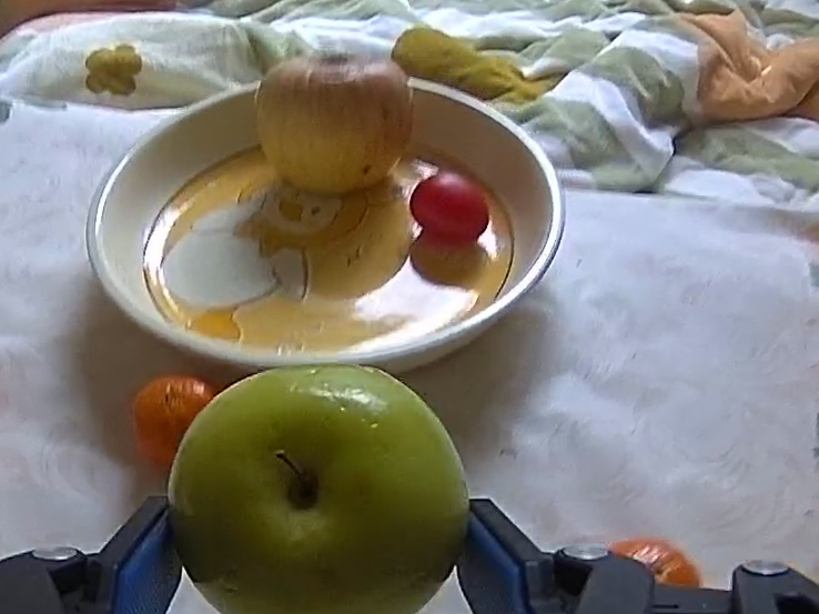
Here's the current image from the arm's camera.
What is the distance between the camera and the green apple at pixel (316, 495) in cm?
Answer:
From the look of it, the green apple at pixel (316, 495) is 11.5 centimetres from the camera.
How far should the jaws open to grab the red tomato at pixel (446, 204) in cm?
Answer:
Measured across, the red tomato at pixel (446, 204) comes to 3.0 centimetres.
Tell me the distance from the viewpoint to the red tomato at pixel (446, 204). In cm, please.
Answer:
Relative to the camera, the red tomato at pixel (446, 204) sits at a depth of 34.1 centimetres.
